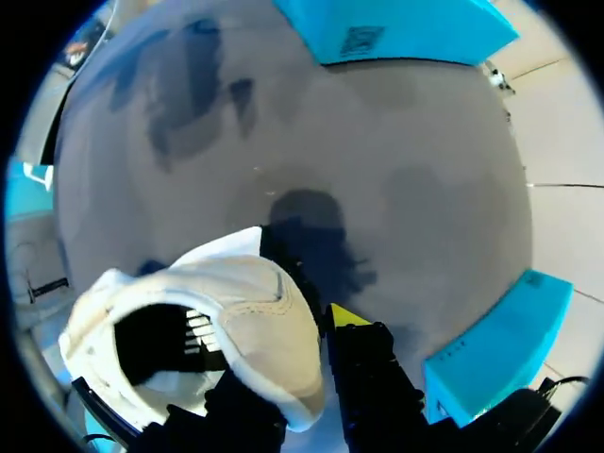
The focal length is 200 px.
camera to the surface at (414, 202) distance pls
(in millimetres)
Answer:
Looks like 186mm.
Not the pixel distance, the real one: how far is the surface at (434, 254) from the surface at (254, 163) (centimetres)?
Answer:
Just about 21.2cm.
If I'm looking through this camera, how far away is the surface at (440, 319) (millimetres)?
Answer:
Close to 211mm.
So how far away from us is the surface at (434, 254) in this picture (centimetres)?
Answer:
About 19.6cm from the camera.
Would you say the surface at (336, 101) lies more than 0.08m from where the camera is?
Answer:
yes
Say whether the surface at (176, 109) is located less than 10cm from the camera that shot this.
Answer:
no
